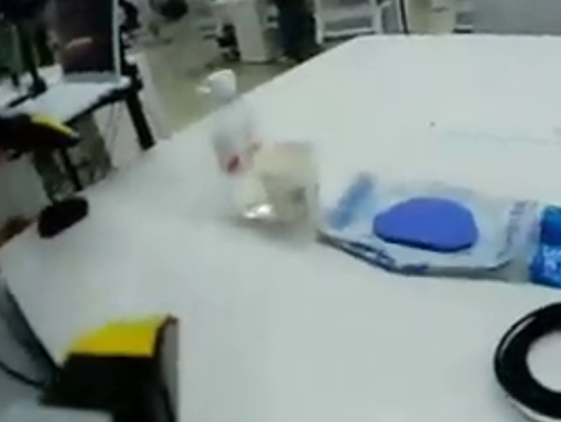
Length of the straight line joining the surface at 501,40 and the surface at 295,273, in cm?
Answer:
approx. 88.0 cm
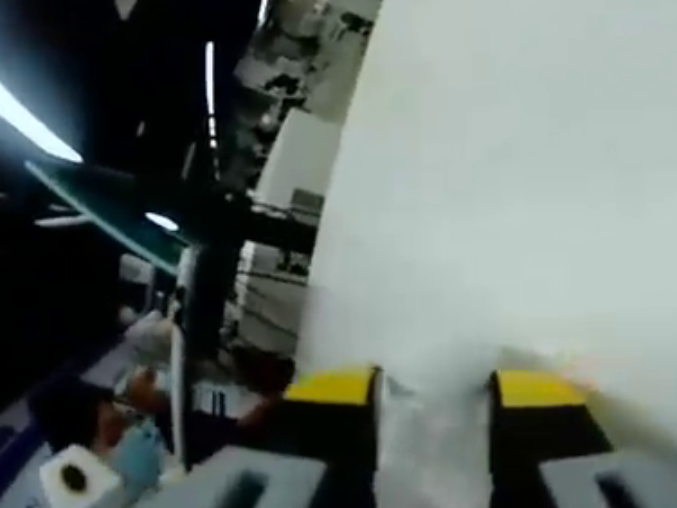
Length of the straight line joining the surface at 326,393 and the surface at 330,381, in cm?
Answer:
approx. 0.7 cm
